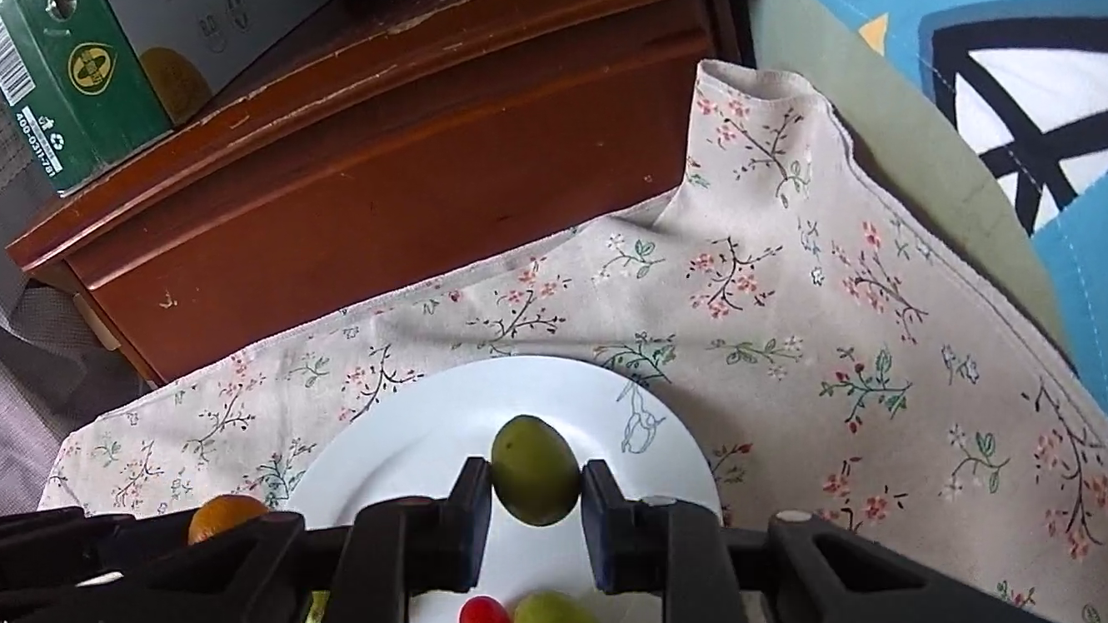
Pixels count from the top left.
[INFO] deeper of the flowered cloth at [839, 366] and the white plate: The white plate.
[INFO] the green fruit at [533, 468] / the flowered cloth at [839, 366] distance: 18 cm.
